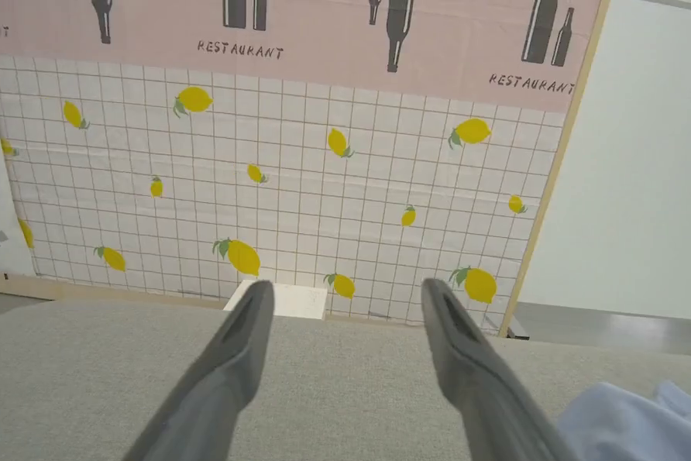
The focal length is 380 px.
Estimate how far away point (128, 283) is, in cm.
100.8
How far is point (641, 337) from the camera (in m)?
1.185
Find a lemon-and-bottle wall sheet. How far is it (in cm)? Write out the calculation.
Location: (307, 210)
Endpoints: (8, 160), (533, 224)
Apparent size = sqrt((533 - 8)**2 + (224 - 160)**2) = 529 px
Real size ~ 125.2 cm
Distance = focal length * real size / apparent size = 380 * 125.2 / 529 = 89.9 cm
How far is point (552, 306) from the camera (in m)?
1.158
